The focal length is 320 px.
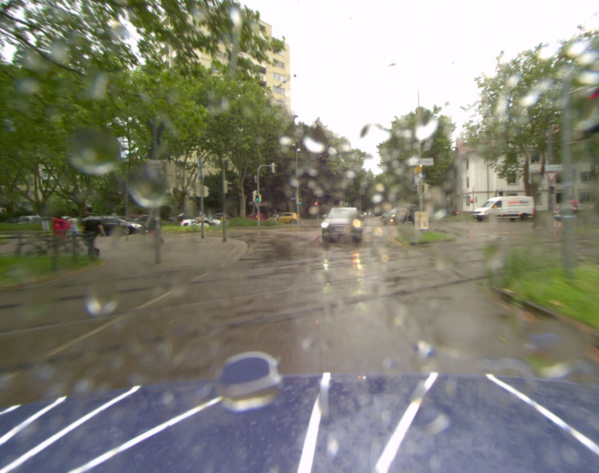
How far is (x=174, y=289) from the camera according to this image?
24.1 feet

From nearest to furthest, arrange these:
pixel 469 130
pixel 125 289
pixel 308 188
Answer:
pixel 125 289 < pixel 469 130 < pixel 308 188

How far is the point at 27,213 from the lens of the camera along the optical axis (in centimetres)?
7895

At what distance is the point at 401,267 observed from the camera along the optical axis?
8270 millimetres

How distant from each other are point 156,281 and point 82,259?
10.6ft

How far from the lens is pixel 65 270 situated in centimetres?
936

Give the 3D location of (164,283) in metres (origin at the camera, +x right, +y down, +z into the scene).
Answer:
(-3.18, 1.09, 8.08)

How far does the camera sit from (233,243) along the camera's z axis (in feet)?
53.6

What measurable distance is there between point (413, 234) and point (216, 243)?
9564 mm

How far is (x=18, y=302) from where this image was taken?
701 cm

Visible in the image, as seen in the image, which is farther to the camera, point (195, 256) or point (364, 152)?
point (364, 152)

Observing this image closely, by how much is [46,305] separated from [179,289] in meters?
2.28

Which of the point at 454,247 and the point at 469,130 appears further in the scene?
the point at 469,130

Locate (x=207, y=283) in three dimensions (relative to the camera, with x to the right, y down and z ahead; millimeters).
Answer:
(-2121, 1077, 7868)

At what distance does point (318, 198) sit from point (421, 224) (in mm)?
39784

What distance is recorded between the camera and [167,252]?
13.5 metres

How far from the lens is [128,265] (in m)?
10.8

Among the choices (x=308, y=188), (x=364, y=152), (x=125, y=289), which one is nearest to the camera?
(x=125, y=289)

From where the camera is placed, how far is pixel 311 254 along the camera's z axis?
39.3 feet

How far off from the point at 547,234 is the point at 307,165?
4550 cm

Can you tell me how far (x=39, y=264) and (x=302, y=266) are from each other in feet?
24.3

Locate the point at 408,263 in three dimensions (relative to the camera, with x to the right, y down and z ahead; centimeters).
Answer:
(306, 74, 865)

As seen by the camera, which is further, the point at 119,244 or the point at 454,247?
the point at 119,244
